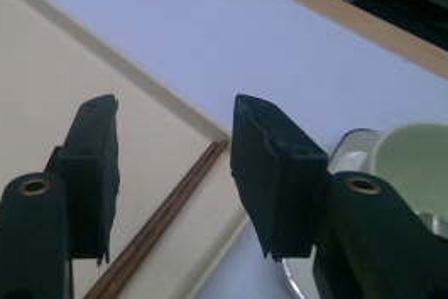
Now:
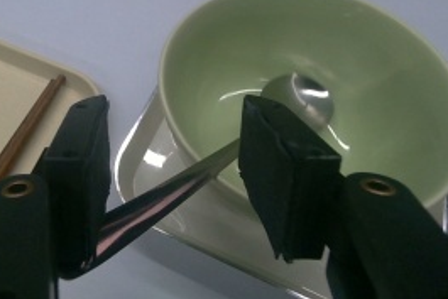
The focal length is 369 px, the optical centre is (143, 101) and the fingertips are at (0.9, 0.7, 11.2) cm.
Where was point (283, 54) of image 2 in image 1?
[434, 195]
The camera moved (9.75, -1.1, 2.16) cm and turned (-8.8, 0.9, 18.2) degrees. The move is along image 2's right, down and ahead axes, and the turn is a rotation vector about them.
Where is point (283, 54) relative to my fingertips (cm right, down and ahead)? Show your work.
Same point in image 1: (434, 195)
Lens distortion: small
With the camera's turn undone = (434, 195) rotated by (8.8, -0.9, -18.2) degrees = (428, 45)
Disparity in x = 428 − 283 = 145 px
Pixels from centre = 428 − 143 = 285 px
Depth = (focal length × move right − pixels from centre × move ahead) ÷ disparity = (369 × 9.75 − 285 × 2.16) ÷ 145 = (3597.75 − 615.6) ÷ 145 = 2982.15 ÷ 145 = 20.6 cm
Right of the camera = (x − centre x) × depth ÷ focal length = (283 − 143) × 20.6 ÷ 369 = 7.8 cm
Down from the camera = (y − centre y) × depth ÷ focal length = (54 − 101) × 20.6 ÷ 369 = -2.6 cm
From the fingertips = (right, down, depth) − fingertips = (7.8, -2.6, 20.6) − (0.9, 0.7, 11.2) = (6.9, -3.3, 9.4) cm
Between the fingers? no
